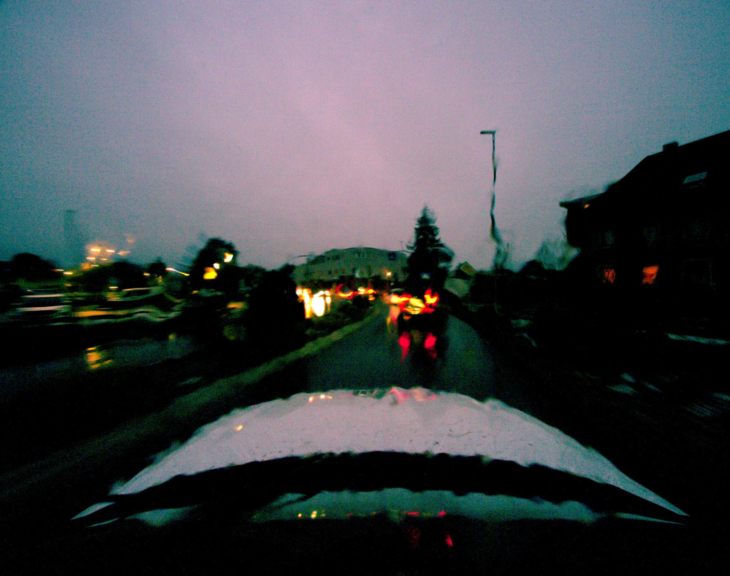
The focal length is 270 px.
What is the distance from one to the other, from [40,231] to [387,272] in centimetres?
6513

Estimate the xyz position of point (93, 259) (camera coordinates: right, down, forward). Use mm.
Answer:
(-2659, -253, 2621)

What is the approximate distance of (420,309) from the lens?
1240 centimetres

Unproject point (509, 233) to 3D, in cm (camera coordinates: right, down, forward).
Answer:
(775, -290, 1517)

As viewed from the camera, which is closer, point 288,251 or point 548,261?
point 548,261

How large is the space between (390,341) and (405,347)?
15.7ft

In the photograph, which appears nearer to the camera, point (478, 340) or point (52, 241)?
point (52, 241)

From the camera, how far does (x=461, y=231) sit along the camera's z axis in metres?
16.2

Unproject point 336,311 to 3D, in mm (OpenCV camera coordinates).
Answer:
(-1496, 1102, 12308)

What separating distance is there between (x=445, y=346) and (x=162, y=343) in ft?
41.3

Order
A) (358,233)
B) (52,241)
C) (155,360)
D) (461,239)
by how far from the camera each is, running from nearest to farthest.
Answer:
(52,241) < (155,360) < (461,239) < (358,233)

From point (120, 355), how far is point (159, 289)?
3686cm

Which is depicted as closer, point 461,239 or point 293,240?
point 461,239

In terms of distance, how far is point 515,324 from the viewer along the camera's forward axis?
9.30m

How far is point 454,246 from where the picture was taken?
16472 millimetres

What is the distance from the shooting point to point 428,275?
99.3 feet

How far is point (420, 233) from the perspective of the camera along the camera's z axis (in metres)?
42.5

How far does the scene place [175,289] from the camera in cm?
2322

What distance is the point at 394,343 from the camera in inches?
305

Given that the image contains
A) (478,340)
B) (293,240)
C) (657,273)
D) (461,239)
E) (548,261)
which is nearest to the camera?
(478,340)

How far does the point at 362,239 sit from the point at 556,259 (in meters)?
20.0

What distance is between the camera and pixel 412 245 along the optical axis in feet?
143

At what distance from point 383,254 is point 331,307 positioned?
54.7m
